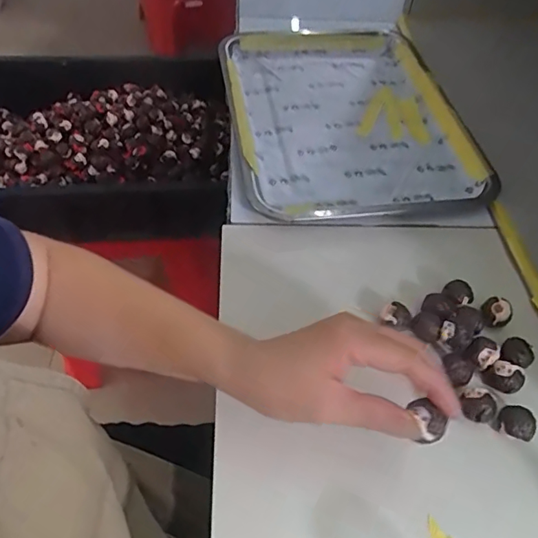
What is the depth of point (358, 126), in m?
0.592
